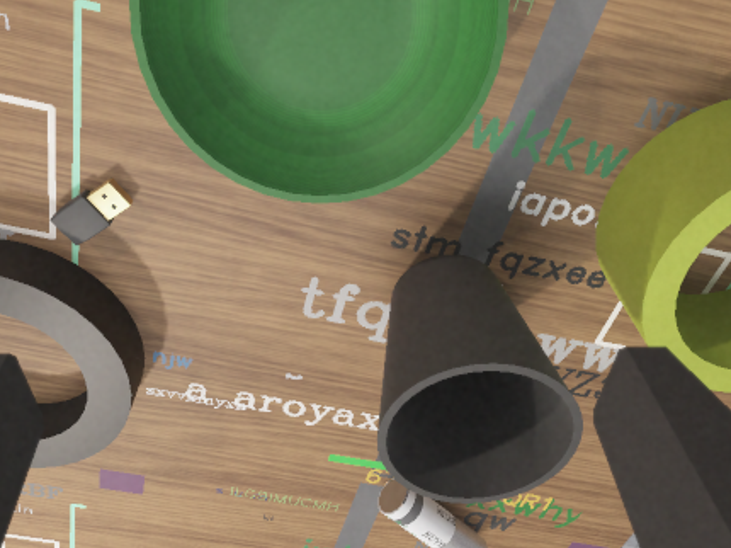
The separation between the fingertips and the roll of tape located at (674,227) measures 158 mm.
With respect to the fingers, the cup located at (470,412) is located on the right.
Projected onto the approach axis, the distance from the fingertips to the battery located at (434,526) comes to 107 mm.
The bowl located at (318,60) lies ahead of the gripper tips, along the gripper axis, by 148 mm.
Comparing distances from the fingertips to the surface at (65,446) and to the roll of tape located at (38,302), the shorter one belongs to the roll of tape located at (38,302).
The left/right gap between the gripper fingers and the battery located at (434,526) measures 59 mm right.
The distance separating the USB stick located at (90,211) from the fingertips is 178 mm.
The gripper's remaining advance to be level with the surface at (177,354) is 140 mm.
